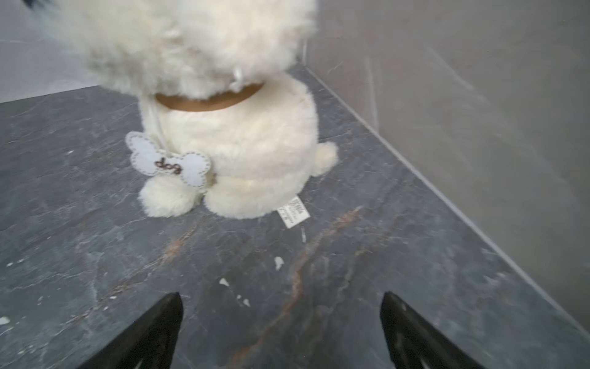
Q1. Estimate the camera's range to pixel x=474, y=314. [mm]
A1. about 160 millimeters

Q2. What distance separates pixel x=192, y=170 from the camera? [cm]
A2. about 15.2 centimeters

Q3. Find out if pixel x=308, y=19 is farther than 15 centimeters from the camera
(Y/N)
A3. N

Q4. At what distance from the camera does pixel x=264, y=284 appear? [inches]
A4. about 6.6 inches

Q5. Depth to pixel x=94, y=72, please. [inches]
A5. about 3.7 inches

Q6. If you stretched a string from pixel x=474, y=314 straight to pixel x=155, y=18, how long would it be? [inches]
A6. about 10.4 inches

